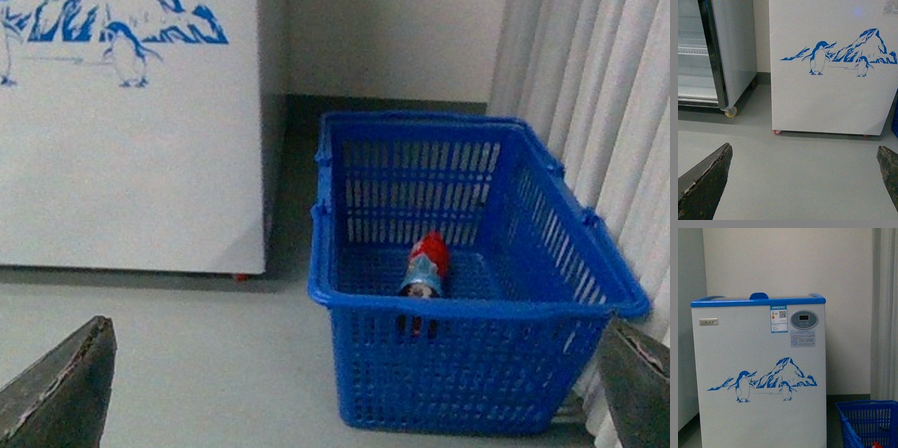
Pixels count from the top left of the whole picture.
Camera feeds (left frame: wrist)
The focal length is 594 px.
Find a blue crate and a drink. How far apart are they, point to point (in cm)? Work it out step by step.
Blue crate: pixel (482, 337), depth: about 63.7 cm
Drink: pixel (425, 266), depth: about 91.7 cm
Offset across the image: about 5.0 cm
Depth offset = 91.7 - 63.7 = 28.0 cm
Distance = sqrt(offset across the image^2 + depth offset^2) = sqrt(5.0^2 + 28.0^2) = 28.4 cm
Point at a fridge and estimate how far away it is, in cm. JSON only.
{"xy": [52, 67], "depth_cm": 73.9}
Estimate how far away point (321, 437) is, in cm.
73.0
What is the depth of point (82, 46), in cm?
72.4
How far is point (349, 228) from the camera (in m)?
1.022
